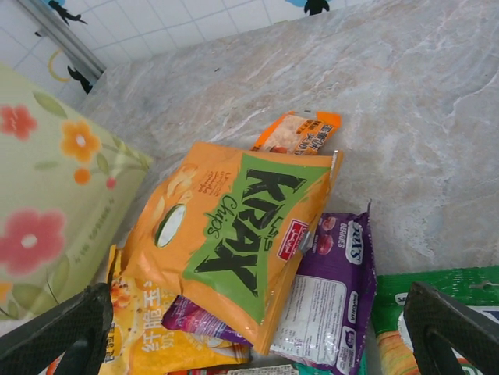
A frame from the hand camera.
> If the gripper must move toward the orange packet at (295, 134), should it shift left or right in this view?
Right.
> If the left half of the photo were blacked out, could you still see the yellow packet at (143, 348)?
No.
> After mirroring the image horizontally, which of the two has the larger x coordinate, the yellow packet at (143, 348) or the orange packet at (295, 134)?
The yellow packet.
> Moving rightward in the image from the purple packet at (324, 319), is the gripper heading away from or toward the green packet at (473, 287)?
Toward.
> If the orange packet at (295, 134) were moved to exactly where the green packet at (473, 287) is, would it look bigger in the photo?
Yes.
